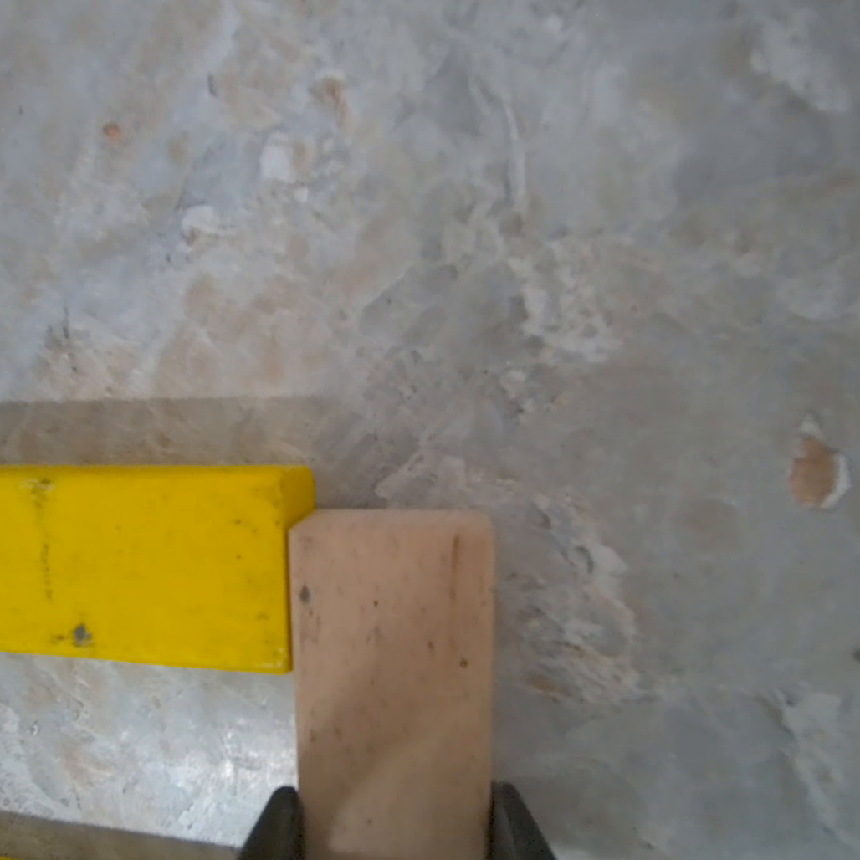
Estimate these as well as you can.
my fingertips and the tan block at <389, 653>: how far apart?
Estimated at 3.2 cm.

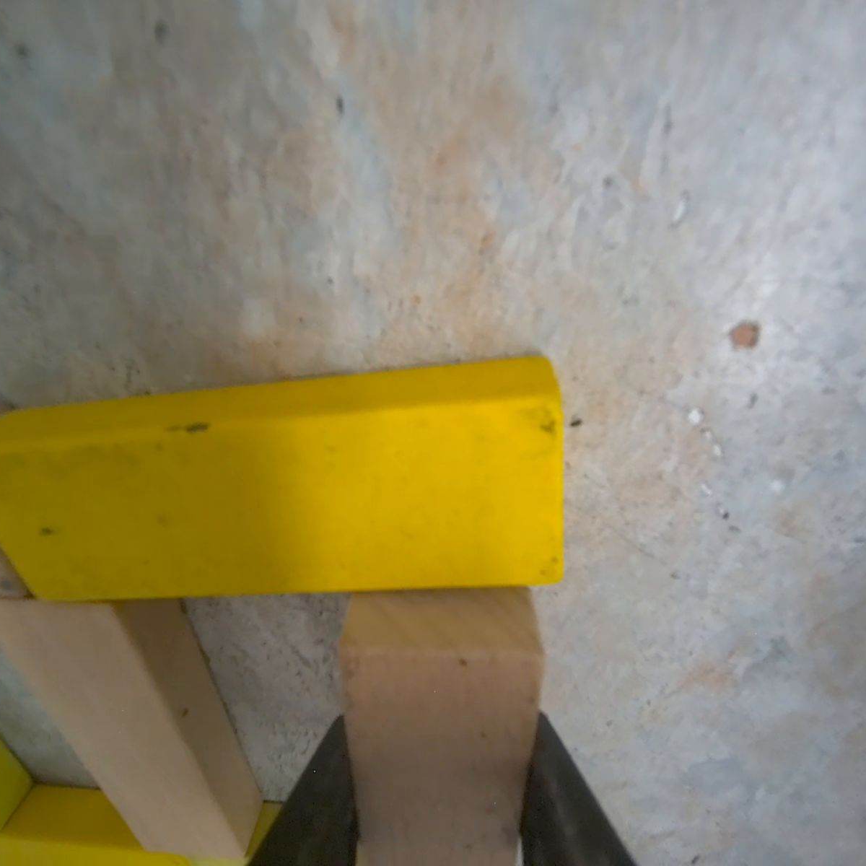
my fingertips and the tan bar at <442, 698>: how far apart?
Estimated at 2.7 cm.

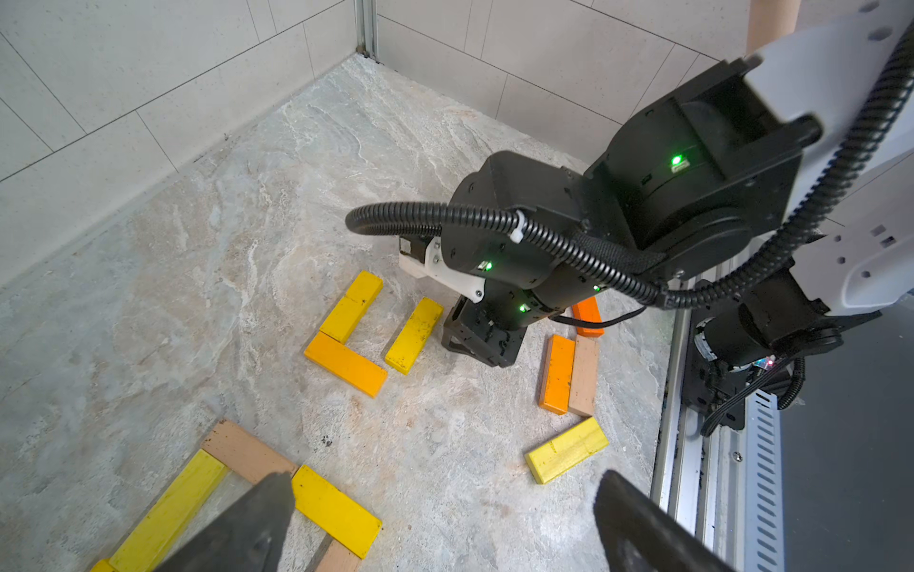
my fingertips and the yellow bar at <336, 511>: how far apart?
Estimated at 24.4 cm.

